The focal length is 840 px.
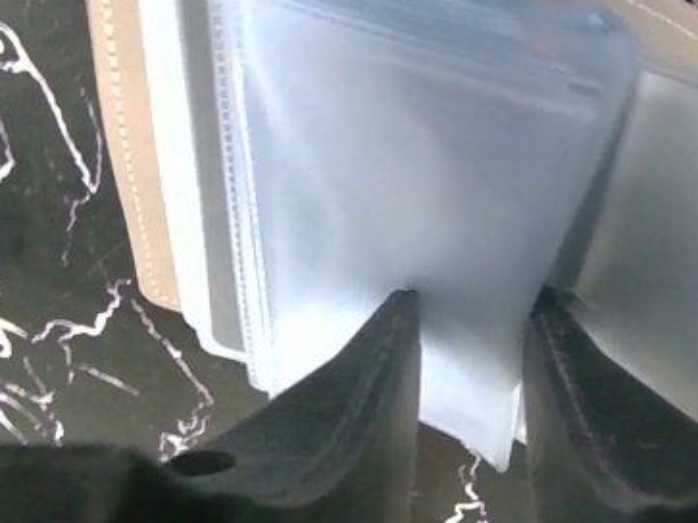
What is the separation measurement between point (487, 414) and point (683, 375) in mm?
38

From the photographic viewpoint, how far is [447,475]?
20.9cm

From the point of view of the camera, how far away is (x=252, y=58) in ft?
0.411

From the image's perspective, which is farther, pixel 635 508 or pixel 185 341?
pixel 185 341

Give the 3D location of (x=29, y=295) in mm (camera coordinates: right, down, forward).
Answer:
(-76, 7, 216)

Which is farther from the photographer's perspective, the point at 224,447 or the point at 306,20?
the point at 306,20

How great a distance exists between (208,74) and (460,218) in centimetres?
4.5

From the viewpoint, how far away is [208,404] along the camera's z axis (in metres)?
0.224

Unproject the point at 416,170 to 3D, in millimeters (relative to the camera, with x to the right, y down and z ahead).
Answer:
(10, -14, 123)

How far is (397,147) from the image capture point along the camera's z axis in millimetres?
121

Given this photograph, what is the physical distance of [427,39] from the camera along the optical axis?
0.355 ft

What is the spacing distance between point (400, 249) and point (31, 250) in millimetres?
105

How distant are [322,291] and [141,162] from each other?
45 mm

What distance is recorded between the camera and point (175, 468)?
76mm

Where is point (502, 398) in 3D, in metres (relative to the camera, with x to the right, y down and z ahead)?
(0.028, 0.024, 0.149)

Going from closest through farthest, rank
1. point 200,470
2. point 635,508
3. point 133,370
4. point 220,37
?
point 635,508, point 200,470, point 220,37, point 133,370

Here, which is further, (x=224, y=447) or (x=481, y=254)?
(x=481, y=254)

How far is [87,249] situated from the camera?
0.194m

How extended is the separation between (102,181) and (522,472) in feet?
0.369

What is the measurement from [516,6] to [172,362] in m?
0.141

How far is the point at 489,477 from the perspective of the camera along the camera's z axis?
20.3 centimetres

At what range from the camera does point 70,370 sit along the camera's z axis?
23.5 centimetres

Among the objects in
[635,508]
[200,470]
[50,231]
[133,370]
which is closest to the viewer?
[635,508]
